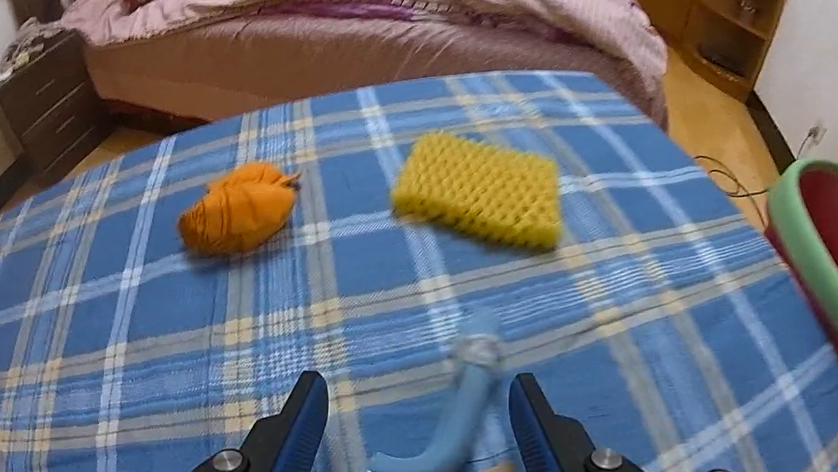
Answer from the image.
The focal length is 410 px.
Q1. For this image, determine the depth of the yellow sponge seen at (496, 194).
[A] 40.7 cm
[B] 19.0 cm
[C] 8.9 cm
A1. [B] 19.0 cm

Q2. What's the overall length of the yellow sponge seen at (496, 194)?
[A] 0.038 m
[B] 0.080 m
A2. [B] 0.080 m

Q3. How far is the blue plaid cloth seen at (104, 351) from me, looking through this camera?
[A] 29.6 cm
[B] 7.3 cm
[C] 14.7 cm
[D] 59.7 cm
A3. [C] 14.7 cm

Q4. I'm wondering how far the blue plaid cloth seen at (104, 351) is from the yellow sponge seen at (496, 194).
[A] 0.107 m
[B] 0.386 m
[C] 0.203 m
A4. [C] 0.203 m

